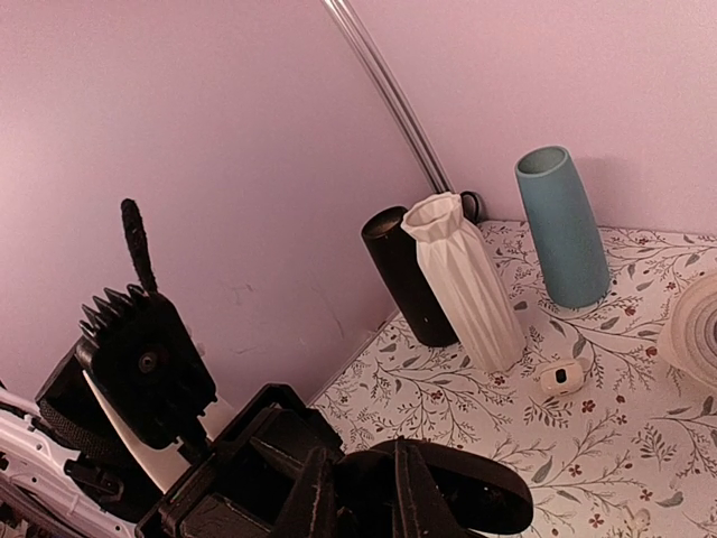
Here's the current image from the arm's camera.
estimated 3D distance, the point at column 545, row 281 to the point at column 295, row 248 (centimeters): 41.0
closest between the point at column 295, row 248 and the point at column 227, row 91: point at column 227, row 91
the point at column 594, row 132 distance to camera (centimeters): 47.0
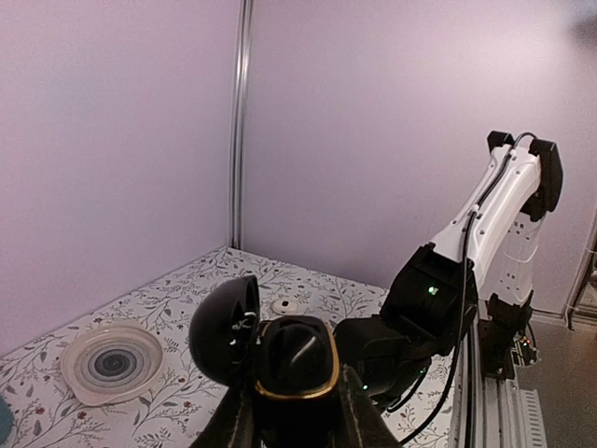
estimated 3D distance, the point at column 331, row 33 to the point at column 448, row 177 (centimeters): 47.9
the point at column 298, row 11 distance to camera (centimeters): 76.1
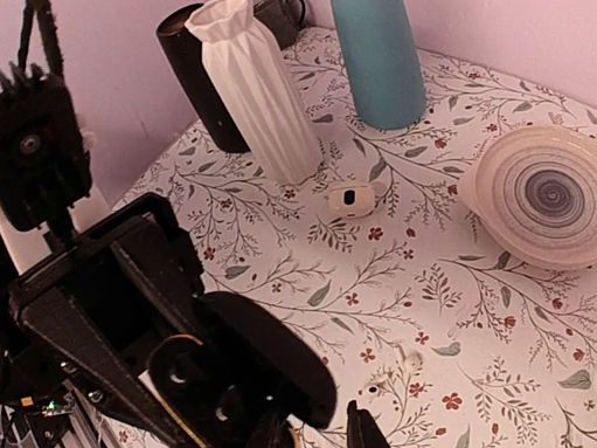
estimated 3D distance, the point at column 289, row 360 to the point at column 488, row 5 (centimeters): 53.4
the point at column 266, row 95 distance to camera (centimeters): 39.4
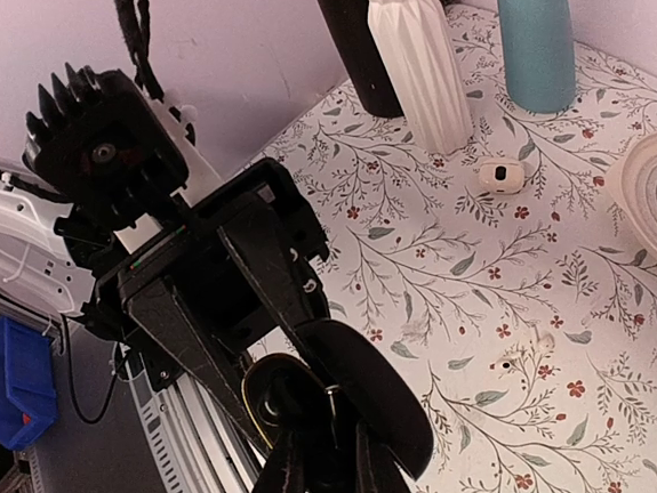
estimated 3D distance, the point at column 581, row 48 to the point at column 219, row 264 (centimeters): 61.8
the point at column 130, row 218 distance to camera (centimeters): 11.6
